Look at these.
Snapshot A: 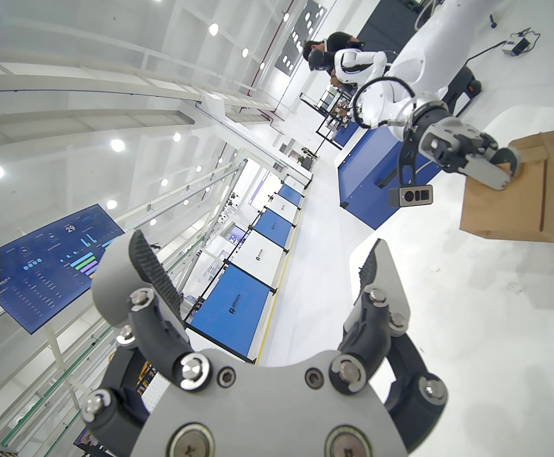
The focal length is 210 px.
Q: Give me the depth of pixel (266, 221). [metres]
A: 5.44 m
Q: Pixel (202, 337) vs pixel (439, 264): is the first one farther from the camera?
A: Yes
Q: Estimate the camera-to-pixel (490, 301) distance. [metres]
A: 0.29 m
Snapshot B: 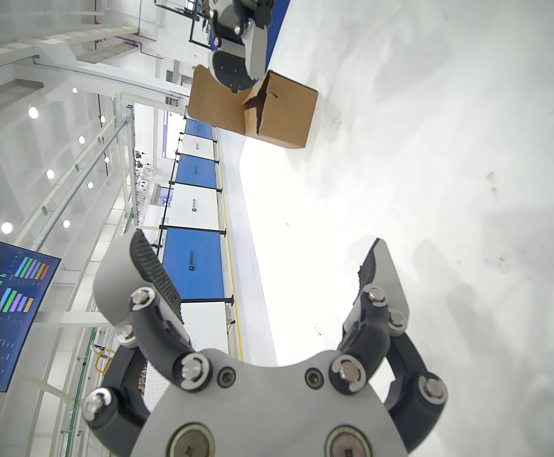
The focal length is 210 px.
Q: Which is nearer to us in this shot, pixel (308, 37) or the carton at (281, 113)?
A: The carton at (281, 113)
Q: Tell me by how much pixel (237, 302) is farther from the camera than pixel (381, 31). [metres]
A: 2.70 m
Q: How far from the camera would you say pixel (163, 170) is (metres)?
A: 6.59 m
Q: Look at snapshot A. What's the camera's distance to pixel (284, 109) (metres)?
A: 7.77 m
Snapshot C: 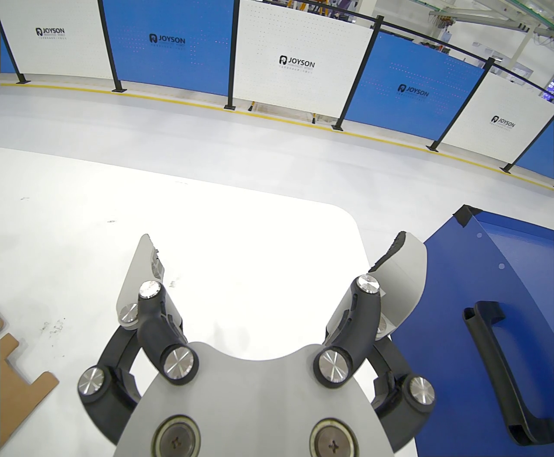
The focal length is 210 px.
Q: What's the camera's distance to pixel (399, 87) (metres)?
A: 2.17 m
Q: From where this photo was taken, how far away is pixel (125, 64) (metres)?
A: 2.23 m
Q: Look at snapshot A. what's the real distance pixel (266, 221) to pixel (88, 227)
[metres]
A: 3.64 m
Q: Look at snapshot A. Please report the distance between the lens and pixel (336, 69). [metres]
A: 1.89 m
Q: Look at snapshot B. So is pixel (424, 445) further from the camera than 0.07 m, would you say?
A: Yes
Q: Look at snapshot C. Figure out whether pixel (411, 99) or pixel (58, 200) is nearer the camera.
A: Pixel (58, 200)
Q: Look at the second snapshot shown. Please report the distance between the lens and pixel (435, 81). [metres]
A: 0.15 m
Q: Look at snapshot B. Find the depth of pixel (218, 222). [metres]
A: 4.14 m
